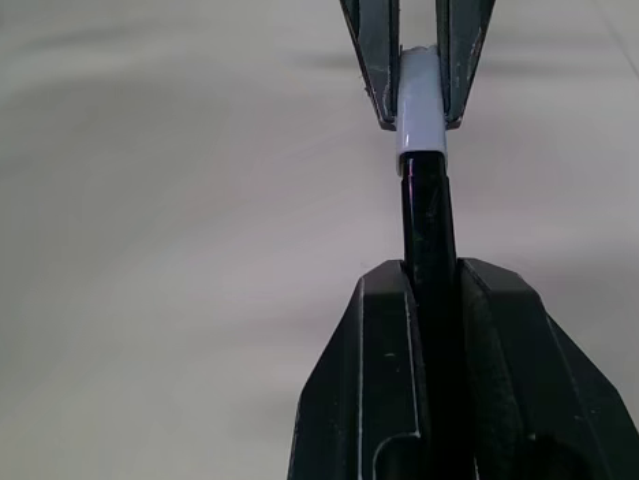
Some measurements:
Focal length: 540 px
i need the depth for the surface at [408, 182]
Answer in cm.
The camera is 9.7 centimetres from the surface at [408, 182].
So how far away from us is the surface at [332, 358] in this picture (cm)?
About 7.1 centimetres.
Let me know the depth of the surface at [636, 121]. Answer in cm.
About 30.3 centimetres from the camera.
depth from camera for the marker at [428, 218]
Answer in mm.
93 millimetres from the camera.
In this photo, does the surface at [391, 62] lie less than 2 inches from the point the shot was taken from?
no
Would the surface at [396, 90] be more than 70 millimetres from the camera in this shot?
yes
